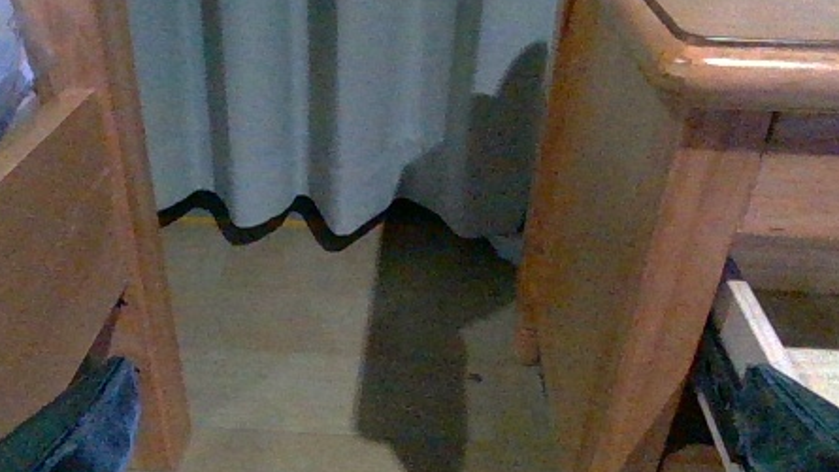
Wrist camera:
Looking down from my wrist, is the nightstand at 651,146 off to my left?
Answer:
No.
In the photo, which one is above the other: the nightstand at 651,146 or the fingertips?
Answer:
The nightstand at 651,146.
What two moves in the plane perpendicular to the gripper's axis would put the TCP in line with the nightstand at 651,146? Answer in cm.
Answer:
right by 13, then down by 8
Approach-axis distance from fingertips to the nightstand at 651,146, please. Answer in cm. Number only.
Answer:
26
